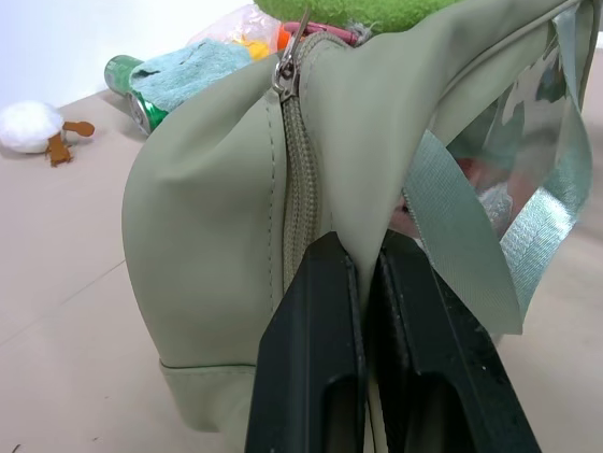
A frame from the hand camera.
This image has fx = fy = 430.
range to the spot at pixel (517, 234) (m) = 0.196
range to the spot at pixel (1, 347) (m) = 0.251
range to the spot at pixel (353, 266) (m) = 0.076
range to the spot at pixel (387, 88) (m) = 0.089
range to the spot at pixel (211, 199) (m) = 0.104
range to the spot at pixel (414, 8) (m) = 0.127
